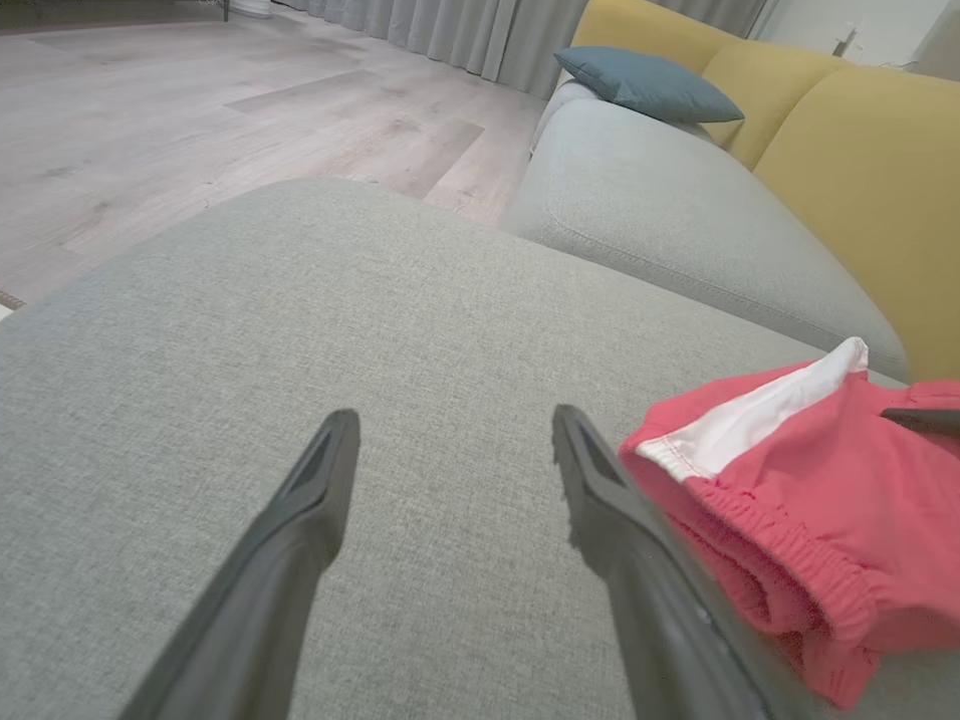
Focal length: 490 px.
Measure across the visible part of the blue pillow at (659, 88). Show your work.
Real size ≈ 65.7 cm
Edge pixels: (557, 52), (743, 118)
Apparent size = √((743 − 557)² + (118 − 52)²) = 197 px
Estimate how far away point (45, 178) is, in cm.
97.0
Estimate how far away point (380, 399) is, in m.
0.235
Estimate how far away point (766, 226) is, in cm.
75.8
